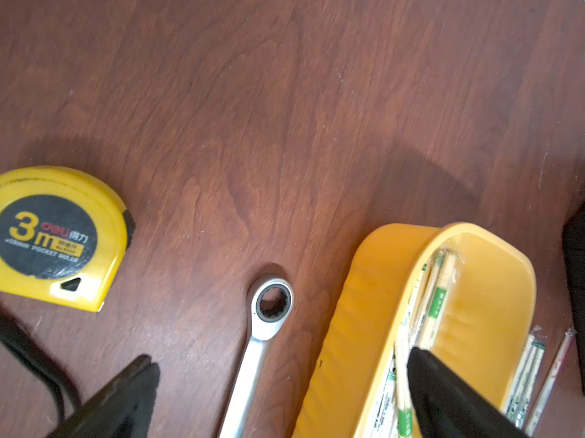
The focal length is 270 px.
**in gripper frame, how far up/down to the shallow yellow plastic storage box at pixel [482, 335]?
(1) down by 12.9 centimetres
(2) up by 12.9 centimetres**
(1) down by 12.9 centimetres

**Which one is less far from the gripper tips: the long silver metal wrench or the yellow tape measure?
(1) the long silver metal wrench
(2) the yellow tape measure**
(1) the long silver metal wrench

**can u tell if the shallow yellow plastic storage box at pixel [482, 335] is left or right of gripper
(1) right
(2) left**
(1) right

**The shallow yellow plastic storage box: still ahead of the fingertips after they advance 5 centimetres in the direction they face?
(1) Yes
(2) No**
(1) Yes

